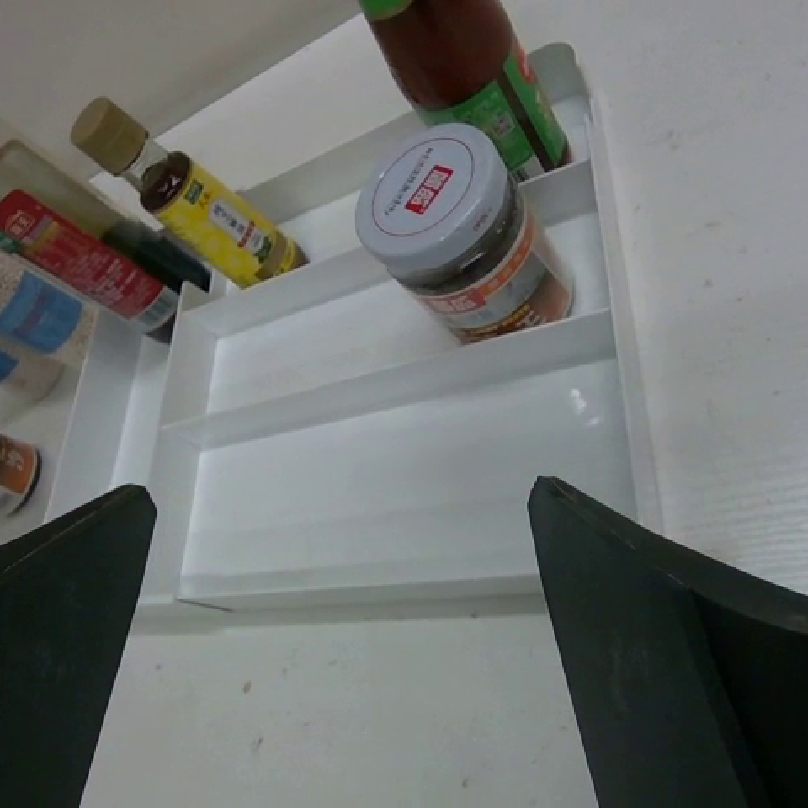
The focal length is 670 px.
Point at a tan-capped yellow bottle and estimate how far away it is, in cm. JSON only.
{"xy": [187, 201], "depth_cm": 34.8}
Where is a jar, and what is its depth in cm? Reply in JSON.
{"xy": [443, 214], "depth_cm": 24.1}
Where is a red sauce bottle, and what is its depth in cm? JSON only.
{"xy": [453, 54], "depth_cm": 26.1}
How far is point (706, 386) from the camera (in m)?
0.260
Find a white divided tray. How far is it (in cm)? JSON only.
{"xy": [349, 455], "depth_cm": 34.7}
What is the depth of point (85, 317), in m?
0.504
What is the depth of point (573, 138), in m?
0.343
